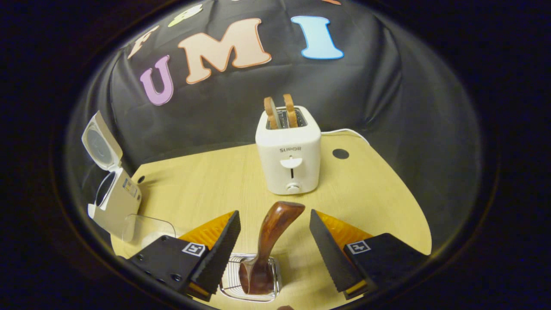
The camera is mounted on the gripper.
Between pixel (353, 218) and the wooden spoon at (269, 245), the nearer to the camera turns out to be the wooden spoon at (269, 245).
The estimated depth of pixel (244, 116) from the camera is 55 cm.
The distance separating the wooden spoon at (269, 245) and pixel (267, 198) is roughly 18 cm.
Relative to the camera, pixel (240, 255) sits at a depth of 19 cm.
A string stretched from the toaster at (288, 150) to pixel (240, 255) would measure 24 cm.
